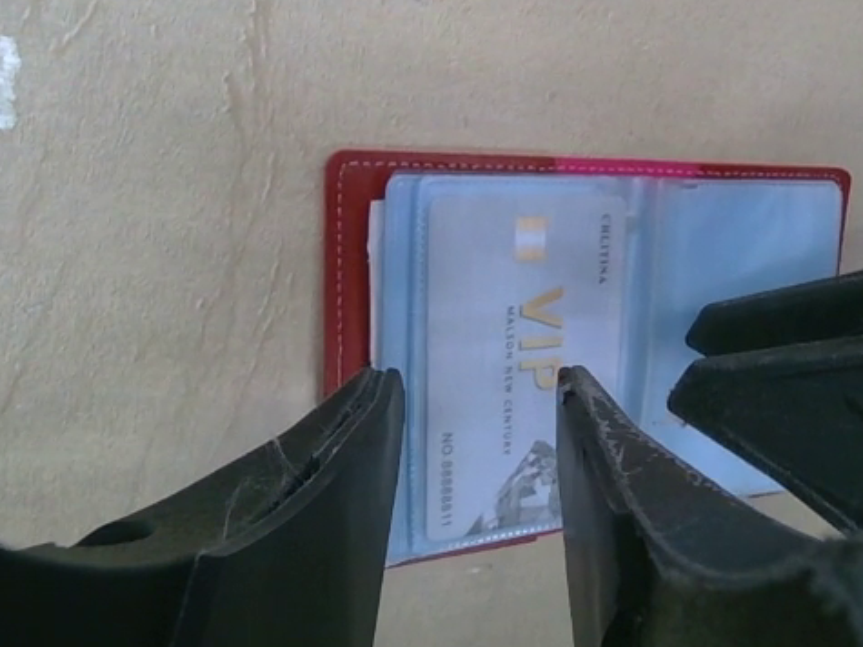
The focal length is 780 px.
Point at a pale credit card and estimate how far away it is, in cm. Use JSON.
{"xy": [524, 249], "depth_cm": 19.3}
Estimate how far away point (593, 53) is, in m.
0.204
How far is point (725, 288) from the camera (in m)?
0.223
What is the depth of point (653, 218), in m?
0.209
